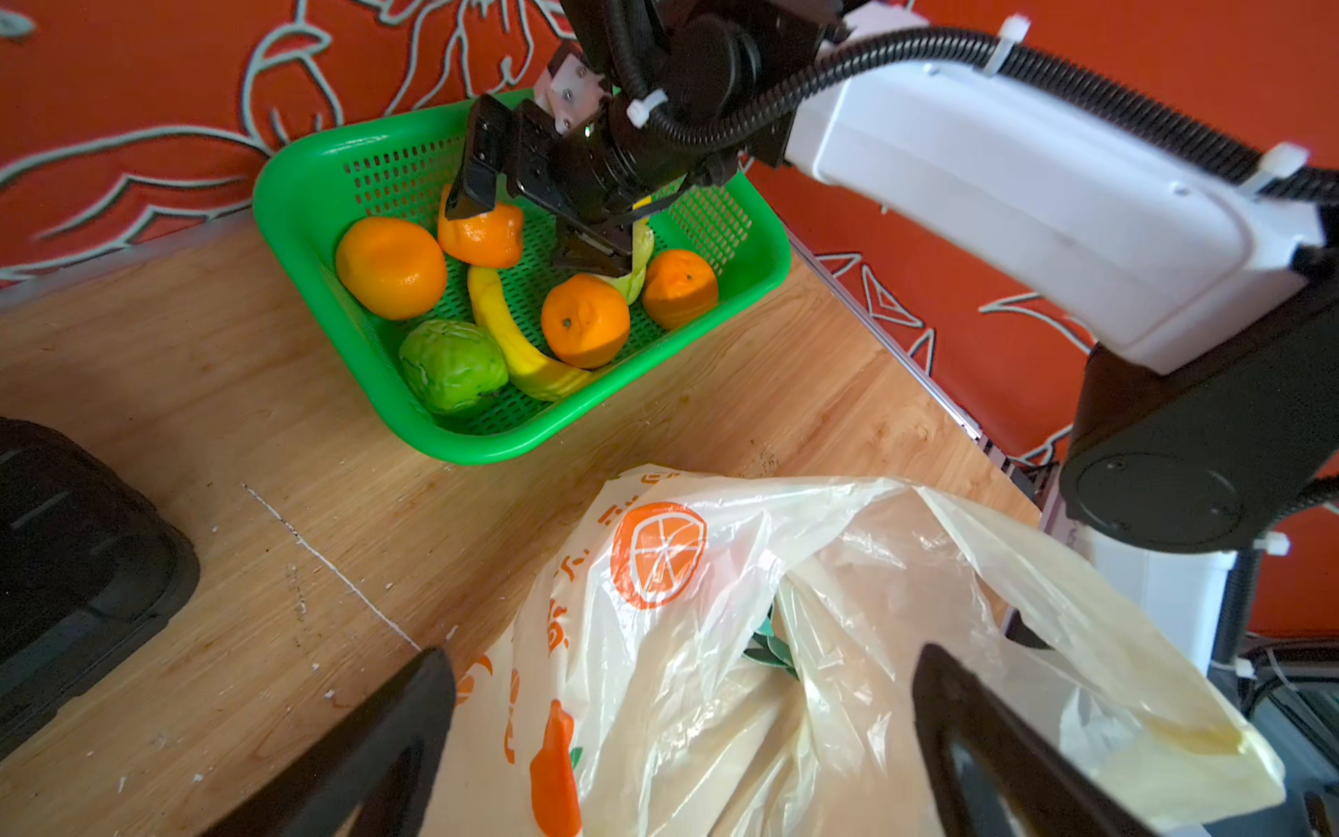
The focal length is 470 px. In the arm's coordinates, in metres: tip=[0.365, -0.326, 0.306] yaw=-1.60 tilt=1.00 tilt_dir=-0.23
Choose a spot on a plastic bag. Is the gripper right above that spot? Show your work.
Plastic bag: at (644, 719)
Spot straight below the gripper: (583, 676)
Gap right in the image: about 0.028 m
Gap up in the image: about -0.016 m
Image right, in the arm's axes = (cos(yaw), sin(yaw)) = (cos(-1.60), sin(-1.60)) = (-0.029, -1.000)
Image up, in the arm's axes = (-sin(yaw), cos(yaw)) = (1.000, -0.029)
Move = gap right * image right + gap up * image up = 0.028 * (-0.029, -1.000) + (-0.016) * (1.000, -0.029) = (-0.017, -0.028) m
Goal = tip + move = (0.365, -0.326) + (-0.017, -0.028) = (0.348, -0.354) m
Distance to move = sqrt((-0.017)^2 + (-0.028)^2) = 0.033 m
Lined up (within 0.02 m)? 0.033 >= 0.02, so no
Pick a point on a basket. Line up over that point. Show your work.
Basket: at (379, 167)
Spot straight below the gripper: (583, 676)
Gap right in the image: about -0.179 m
Gap up in the image: about 0.325 m
Image right, in the arm's axes = (cos(yaw), sin(yaw)) = (cos(-1.60), sin(-1.60)) = (-0.029, -1.000)
Image up, in the arm's axes = (-sin(yaw), cos(yaw)) = (1.000, -0.029)
Move = gap right * image right + gap up * image up = -0.179 * (-0.029, -1.000) + 0.325 * (1.000, -0.029) = (0.330, 0.170) m
Goal = tip + move = (0.365, -0.326) + (0.330, 0.170) = (0.695, -0.156) m
Distance to move = sqrt(0.330^2 + 0.170^2) = 0.371 m
Lined up already (within 0.02 m)? 0.371 >= 0.02, so no
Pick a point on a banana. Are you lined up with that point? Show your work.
Banana: at (541, 376)
Spot straight below the gripper: (583, 676)
Gap right in the image: about -0.037 m
Gap up in the image: about 0.202 m
Image right, in the arm's axes = (cos(yaw), sin(yaw)) = (cos(-1.60), sin(-1.60)) = (-0.029, -1.000)
Image up, in the arm's axes = (-sin(yaw), cos(yaw)) = (1.000, -0.029)
Move = gap right * image right + gap up * image up = -0.037 * (-0.029, -1.000) + 0.202 * (1.000, -0.029) = (0.203, 0.031) m
Goal = tip + move = (0.365, -0.326) + (0.203, 0.031) = (0.568, -0.295) m
Distance to move = sqrt(0.203^2 + 0.031^2) = 0.205 m
Lined up (within 0.02 m)? 0.205 >= 0.02, so no
